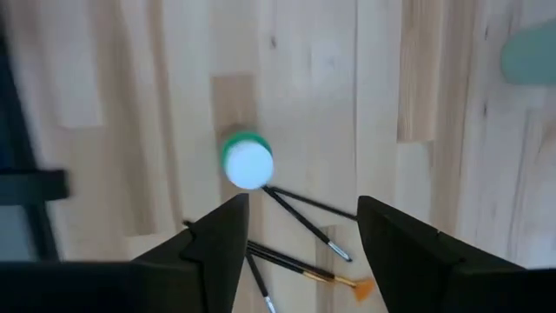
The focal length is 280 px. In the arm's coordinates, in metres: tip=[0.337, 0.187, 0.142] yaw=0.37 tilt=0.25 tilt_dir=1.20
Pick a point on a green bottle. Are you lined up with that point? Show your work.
Green bottle: at (248, 163)
Where the gripper would land: (261, 149)
Offset right in the picture ≈ -0.018 m
Offset up in the picture ≈ 0.006 m (measured in the arm's xy plane; from this camera angle, the point appears below the landing spot)
Picture right, in the arm's axes = (cos(yaw), sin(yaw)) = (cos(0.37), sin(0.37)) = (0.932, 0.362)
Picture up, in the arm's axes = (-sin(yaw), cos(yaw)) = (-0.362, 0.932)
Move = offset right × picture right + offset up × picture up = -0.018 × (0.932, 0.362) + 0.006 × (-0.362, 0.932) = (-0.019, -0.001) m
Target = tip + move = (0.337, 0.187) + (-0.019, -0.001) = (0.318, 0.186) m
Length of the move = √((-0.019)² + (-0.001)²) = 0.019 m
Lined up (within 0.02 m)? 0.019 < 0.02, so yes
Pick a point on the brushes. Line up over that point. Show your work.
Brushes: at (303, 221)
Where the gripper would land: (261, 149)
Offset right in the picture ≈ 0.042 m
Offset up in the picture ≈ -0.073 m
Picture right, in the arm's axes = (cos(yaw), sin(yaw)) = (cos(0.37), sin(0.37)) = (0.932, 0.362)
Picture up, in the arm's axes = (-sin(yaw), cos(yaw)) = (-0.362, 0.932)
Move = offset right × picture right + offset up × picture up = 0.042 × (0.932, 0.362) + (-0.073) × (-0.362, 0.932) = (0.066, -0.053) m
Target = tip + move = (0.337, 0.187) + (0.066, -0.053) = (0.403, 0.134) m
Length of the move = √(0.066² + (-0.053)²) = 0.085 m
Lined up already (within 0.02 m)? 0.085 ≥ 0.02, so no
